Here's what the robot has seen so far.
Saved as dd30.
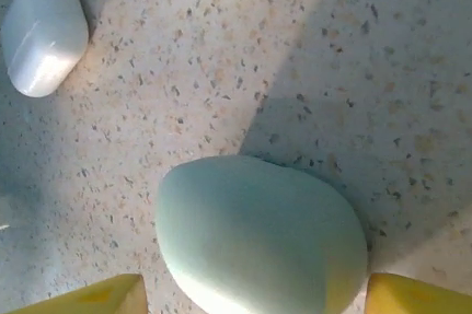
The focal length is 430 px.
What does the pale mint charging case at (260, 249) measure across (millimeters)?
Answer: Approximately 57 mm.
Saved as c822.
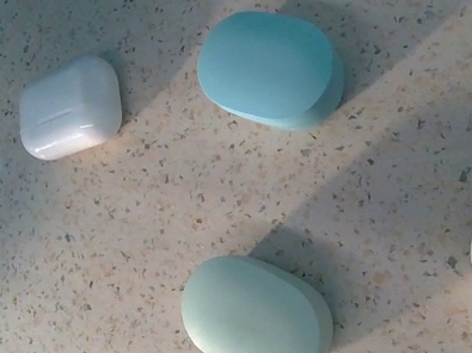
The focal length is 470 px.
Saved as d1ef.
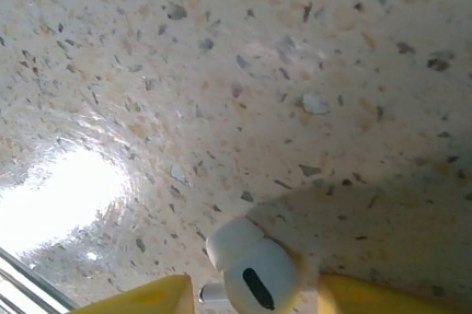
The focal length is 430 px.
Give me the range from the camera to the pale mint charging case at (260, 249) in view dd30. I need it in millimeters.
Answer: That's 95 mm.
